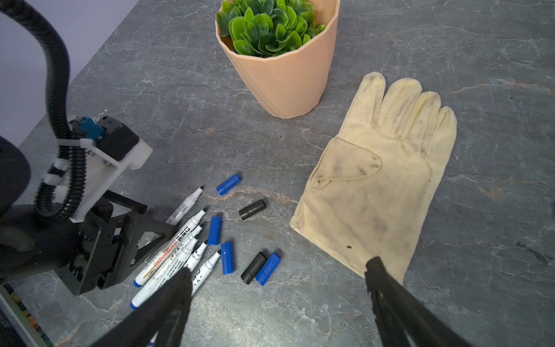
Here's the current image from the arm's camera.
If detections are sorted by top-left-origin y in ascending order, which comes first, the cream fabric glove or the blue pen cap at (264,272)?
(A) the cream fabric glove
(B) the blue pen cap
A
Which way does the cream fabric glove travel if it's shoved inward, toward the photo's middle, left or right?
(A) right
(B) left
B
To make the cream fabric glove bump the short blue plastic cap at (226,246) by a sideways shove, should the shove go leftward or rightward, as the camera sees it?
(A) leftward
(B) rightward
A
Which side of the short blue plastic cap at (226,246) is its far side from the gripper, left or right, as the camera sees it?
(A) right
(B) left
B
